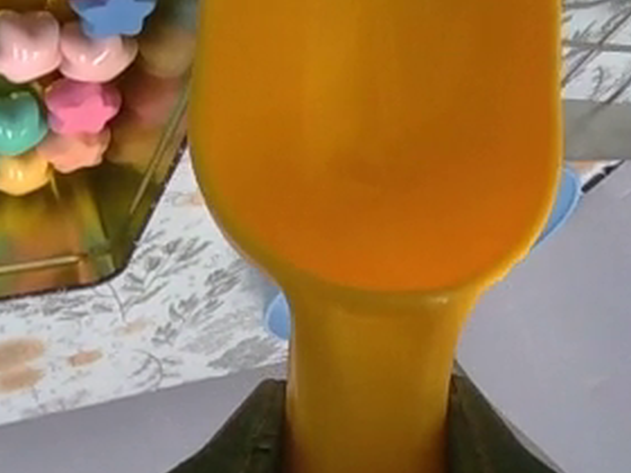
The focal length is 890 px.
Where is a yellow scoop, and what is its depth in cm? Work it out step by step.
Pixel: (379, 131)
Endpoints: (226, 231), (535, 231)
Apparent size = 535 - 226 = 309 px
Physical size ~ 4.1 cm
Distance = focal length * physical size / apparent size = 890 * 4.1 / 309 = 11.8 cm
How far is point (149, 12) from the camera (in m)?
0.26
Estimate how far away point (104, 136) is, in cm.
29.1
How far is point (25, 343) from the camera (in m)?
0.46
